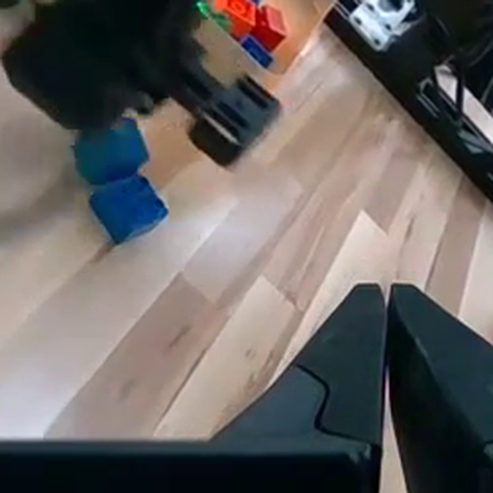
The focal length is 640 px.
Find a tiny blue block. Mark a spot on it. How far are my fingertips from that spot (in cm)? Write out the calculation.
Where the fingertips would meet: at (389, 317), depth ≈ 11.0 cm
Tiny blue block: at (126, 207), depth ≈ 36.7 cm
Forward = object depth - fingertip depth = 36.7 - 11.0 = 25.7 cm
Right of the fingertips ≈ -12.7 cm
Down from the fingertips ≈ -1.8 cm
Total distance = √(forward² + right² + down²) = √(25.7² + (-12.7)² + (-1.8)²) = 28.7 cm
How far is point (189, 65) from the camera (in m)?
0.344
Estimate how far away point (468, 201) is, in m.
0.710
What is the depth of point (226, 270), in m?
0.423
